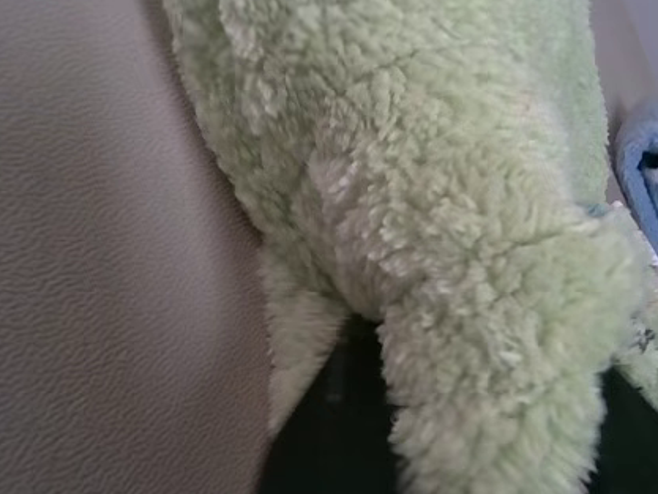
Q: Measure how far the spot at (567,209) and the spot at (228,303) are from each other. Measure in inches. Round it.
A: about 2 inches
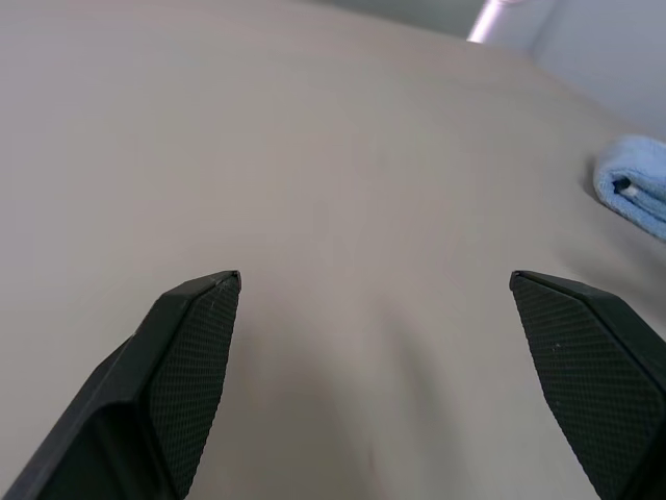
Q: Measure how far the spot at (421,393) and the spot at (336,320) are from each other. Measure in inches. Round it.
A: about 2 inches
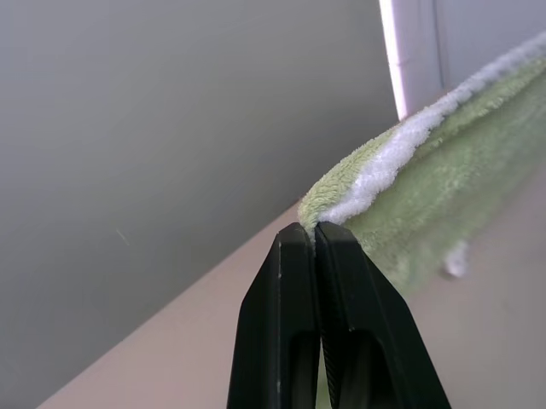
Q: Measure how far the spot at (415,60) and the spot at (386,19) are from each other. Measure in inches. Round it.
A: about 5 inches
